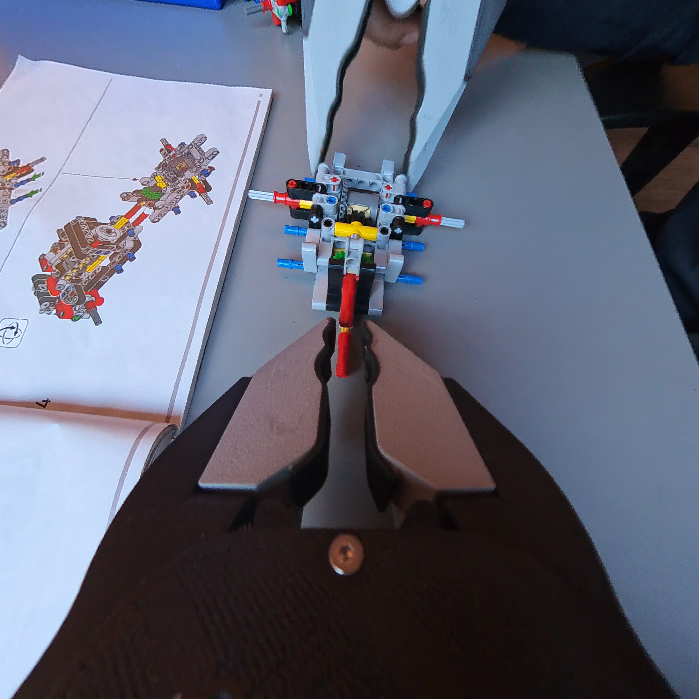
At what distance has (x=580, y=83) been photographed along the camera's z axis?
0.836 ft

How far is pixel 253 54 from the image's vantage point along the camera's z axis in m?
0.251

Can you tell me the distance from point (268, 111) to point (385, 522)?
293mm

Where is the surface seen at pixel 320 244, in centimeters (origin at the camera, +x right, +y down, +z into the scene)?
(-1.7, -6.0, 16.7)

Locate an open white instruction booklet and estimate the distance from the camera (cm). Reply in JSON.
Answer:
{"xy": [132, 264], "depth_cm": 17.4}

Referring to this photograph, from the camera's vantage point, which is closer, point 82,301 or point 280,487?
point 280,487

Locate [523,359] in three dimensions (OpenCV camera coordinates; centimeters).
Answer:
(10.0, 0.6, 16.9)

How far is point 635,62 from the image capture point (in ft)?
0.983

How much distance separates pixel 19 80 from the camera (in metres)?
0.221

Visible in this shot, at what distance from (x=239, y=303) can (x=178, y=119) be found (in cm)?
16.2

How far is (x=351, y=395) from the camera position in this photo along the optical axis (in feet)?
0.519

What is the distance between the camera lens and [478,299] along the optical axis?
0.594 feet

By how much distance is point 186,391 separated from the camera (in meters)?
0.153

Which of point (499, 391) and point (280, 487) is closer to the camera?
point (280, 487)

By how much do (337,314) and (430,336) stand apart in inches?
2.20

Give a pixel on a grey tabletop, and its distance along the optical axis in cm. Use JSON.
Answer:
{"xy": [529, 340], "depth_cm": 17.4}

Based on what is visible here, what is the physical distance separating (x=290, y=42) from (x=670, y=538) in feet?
1.421

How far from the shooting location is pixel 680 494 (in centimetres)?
14.8

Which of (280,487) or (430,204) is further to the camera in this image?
(430,204)
